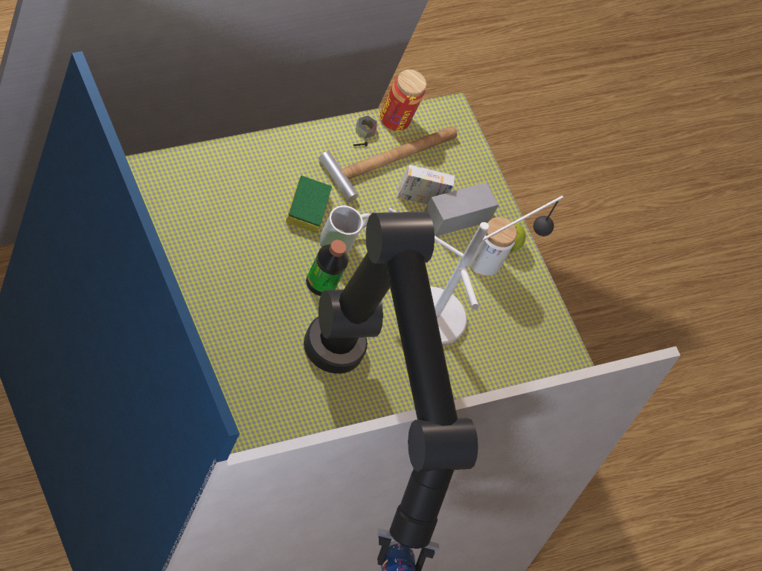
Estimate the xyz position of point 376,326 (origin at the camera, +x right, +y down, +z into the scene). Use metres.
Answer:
(-0.009, 0.076, 5.126)

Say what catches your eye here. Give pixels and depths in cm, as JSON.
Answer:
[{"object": "jar", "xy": [494, 247], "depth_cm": 535.1}, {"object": "nut", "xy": [367, 123], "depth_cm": 555.0}]

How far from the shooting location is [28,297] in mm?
5501

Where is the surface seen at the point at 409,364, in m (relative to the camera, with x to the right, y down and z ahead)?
(0.050, 0.140, 4.826)

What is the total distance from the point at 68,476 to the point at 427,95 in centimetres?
149.8

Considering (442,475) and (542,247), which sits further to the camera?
(542,247)

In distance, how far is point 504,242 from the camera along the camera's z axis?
5.341 metres

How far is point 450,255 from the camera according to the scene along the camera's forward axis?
544.4cm

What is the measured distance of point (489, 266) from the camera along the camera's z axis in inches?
212.71

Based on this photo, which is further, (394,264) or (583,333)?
(583,333)

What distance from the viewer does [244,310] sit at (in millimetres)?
5245

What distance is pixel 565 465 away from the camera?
17.701ft

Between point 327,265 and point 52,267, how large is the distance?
0.546 meters

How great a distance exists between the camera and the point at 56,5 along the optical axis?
5228 millimetres

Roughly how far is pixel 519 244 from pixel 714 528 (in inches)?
39.21

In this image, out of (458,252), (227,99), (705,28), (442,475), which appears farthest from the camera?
(705,28)

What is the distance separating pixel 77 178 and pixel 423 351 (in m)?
0.766

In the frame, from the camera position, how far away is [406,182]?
5438 millimetres
